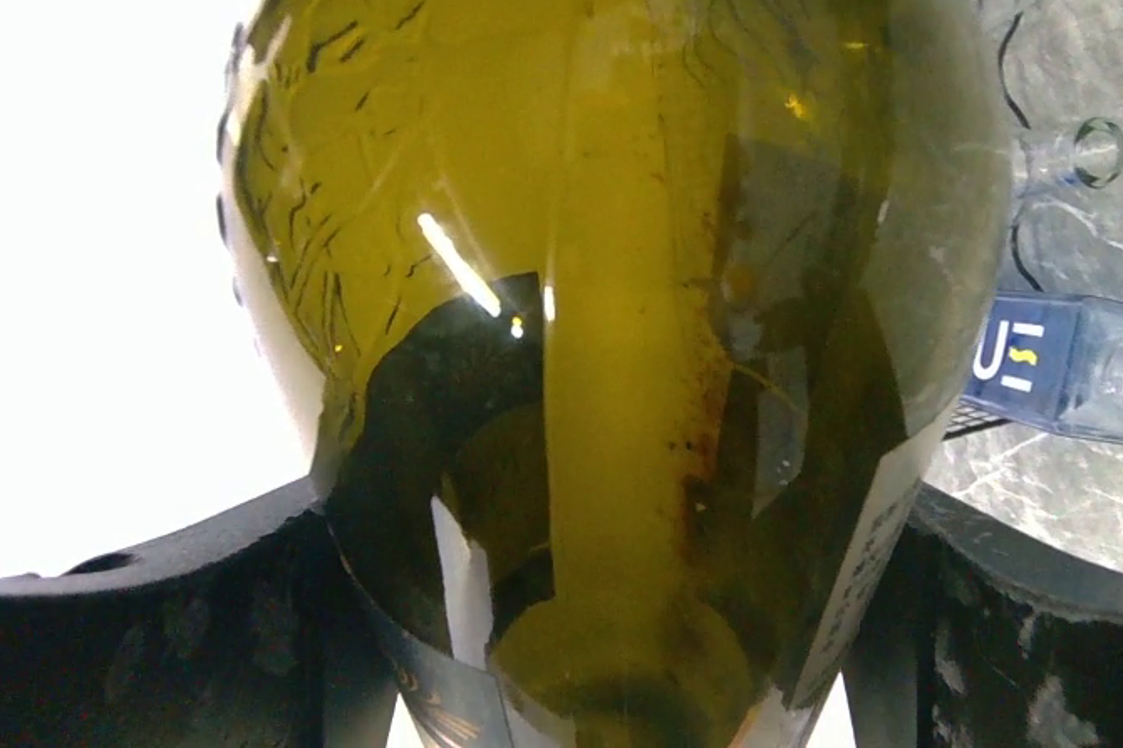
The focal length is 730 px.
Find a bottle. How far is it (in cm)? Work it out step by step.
Position in the image: (1090, 371)
Endpoints: (1092, 439), (1118, 302)
Span in the image = √((1118 - 1092)² + (439 - 302)²) = 139 px
Physical span ≈ 5.8 cm
Distance = focal length × physical span / span in the image = 730 × 5.8 / 139 = 30.5 cm
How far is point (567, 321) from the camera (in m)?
0.063
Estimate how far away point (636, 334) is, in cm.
6.4
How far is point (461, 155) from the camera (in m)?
0.061
